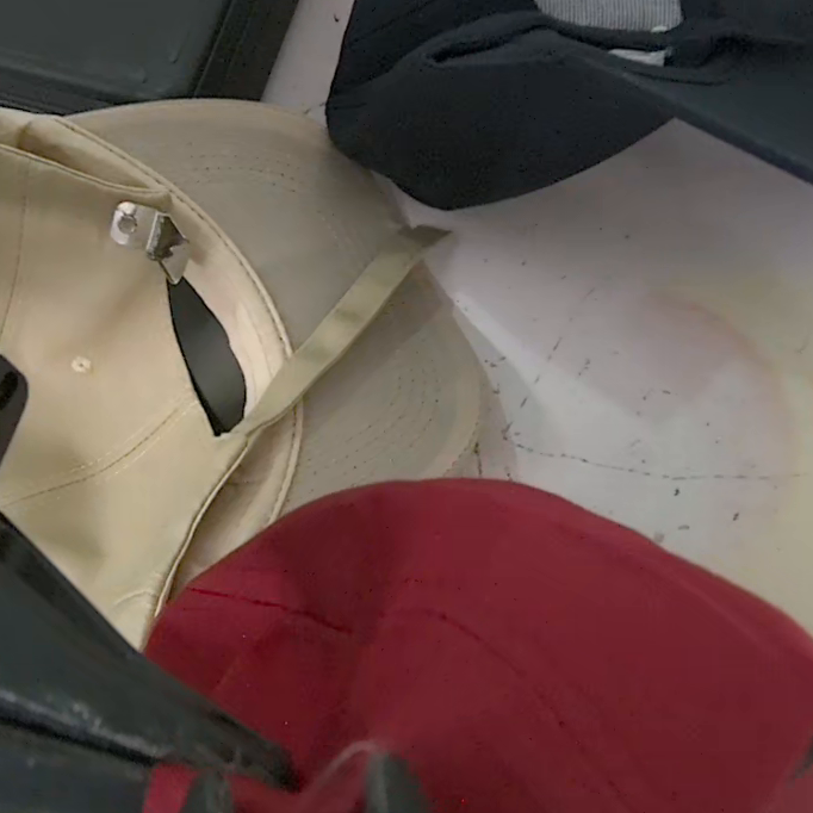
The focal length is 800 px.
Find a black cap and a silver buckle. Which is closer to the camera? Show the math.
Black cap: at (485, 97), depth: about 24.0 cm
Silver buckle: at (144, 227), depth: about 30.2 cm
Comparison: 24.0 < 30.2
Answer: black cap
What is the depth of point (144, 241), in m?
0.304
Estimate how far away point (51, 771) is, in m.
0.100
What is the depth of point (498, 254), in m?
0.337
